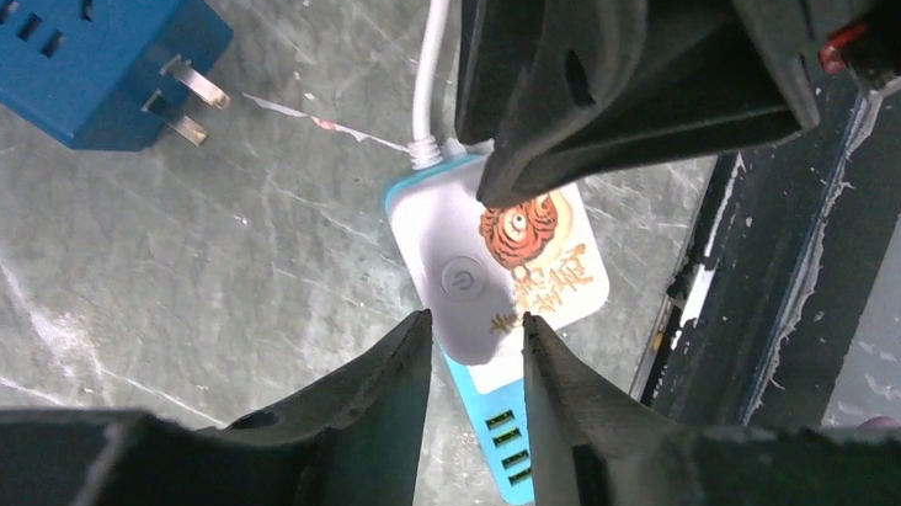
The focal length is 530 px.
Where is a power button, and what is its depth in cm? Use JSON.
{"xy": [465, 275], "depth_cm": 15.5}
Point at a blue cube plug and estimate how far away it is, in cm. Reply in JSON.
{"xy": [102, 41], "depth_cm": 14.9}
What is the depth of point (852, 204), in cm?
29.6
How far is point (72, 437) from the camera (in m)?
0.03
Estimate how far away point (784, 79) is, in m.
0.08
